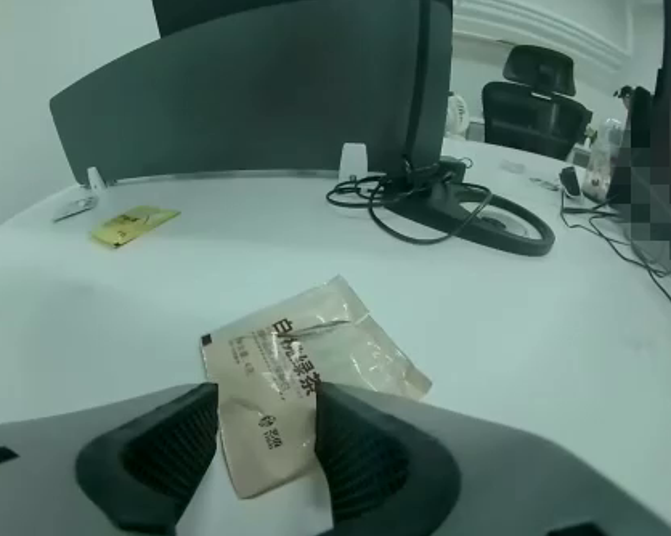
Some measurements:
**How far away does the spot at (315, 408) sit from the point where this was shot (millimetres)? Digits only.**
115

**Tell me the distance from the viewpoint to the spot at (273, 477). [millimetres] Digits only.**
79

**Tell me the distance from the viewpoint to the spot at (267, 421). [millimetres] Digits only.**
96

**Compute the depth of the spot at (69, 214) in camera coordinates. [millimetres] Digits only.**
264

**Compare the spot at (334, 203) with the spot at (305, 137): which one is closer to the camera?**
spot at (334, 203)

